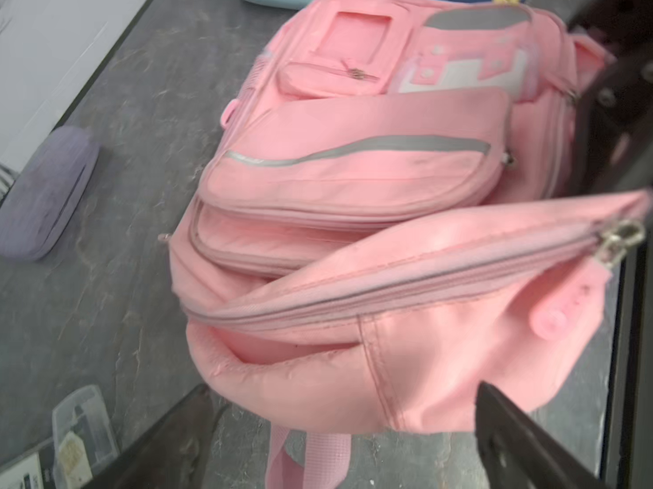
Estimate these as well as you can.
Q: How much do I need to move up or down, in my own frame, to center the gripper on the slider located at (x=618, y=234)?
(A) 40 mm up
(B) 40 mm down
A: A
Q: what is distance of the slider located at (x=618, y=234) to the camera
(A) 102 mm
(B) 212 mm
(C) 306 mm
(D) 147 mm
A: A
Q: Does the slider located at (x=618, y=234) lie on the left-hand or right-hand side of the gripper?
(A) right
(B) left
A: A
